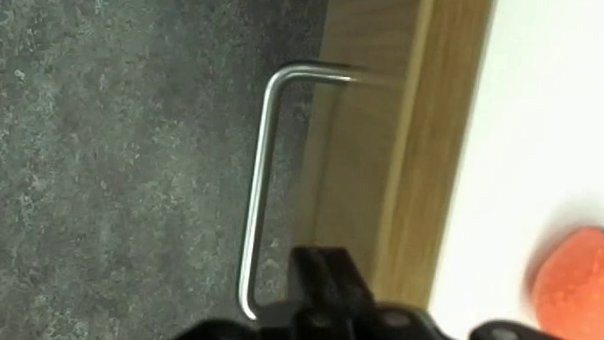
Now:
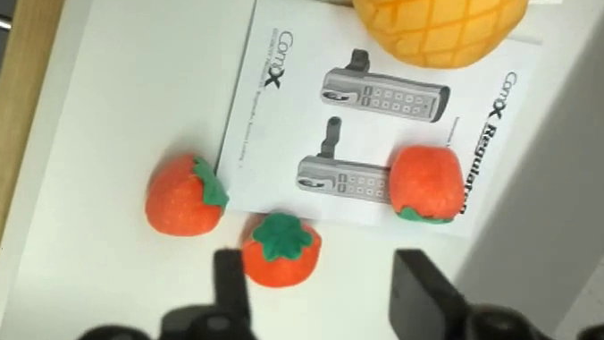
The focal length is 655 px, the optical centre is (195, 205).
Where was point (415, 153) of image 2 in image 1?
out of view
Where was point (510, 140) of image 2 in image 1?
out of view
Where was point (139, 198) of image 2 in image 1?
[516, 296]
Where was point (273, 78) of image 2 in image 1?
out of view
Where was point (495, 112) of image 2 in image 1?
out of view
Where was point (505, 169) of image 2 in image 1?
out of view
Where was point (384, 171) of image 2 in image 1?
out of view
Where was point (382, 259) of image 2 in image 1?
out of view
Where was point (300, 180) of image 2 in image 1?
out of view
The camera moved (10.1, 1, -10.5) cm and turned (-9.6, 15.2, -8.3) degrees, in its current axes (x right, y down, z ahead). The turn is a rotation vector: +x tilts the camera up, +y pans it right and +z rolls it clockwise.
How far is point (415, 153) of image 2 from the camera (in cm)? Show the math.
Same point in image 1: out of view, so can't triangulate
Depth ≈ 45.3 cm
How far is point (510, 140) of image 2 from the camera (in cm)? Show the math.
Same point in image 1: out of view, so can't triangulate
Depth ≈ 48.1 cm
